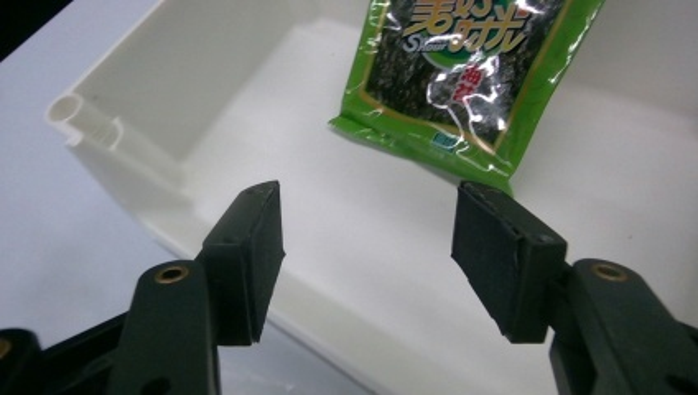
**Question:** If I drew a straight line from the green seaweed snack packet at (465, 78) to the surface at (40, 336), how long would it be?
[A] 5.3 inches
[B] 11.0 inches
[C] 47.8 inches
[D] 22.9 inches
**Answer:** [B] 11.0 inches

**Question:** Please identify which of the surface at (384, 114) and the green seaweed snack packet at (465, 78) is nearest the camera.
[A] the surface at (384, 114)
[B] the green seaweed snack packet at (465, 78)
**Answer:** [B] the green seaweed snack packet at (465, 78)

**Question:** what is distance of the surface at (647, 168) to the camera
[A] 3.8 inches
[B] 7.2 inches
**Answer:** [B] 7.2 inches

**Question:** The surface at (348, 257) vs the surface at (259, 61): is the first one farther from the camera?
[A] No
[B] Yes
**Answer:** [A] No

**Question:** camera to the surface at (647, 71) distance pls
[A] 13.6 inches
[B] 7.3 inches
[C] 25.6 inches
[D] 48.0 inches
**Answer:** [B] 7.3 inches

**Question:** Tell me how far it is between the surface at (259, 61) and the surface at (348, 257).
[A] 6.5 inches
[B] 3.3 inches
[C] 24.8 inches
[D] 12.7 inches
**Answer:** [A] 6.5 inches

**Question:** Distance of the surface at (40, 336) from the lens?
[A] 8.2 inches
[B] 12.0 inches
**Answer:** [A] 8.2 inches

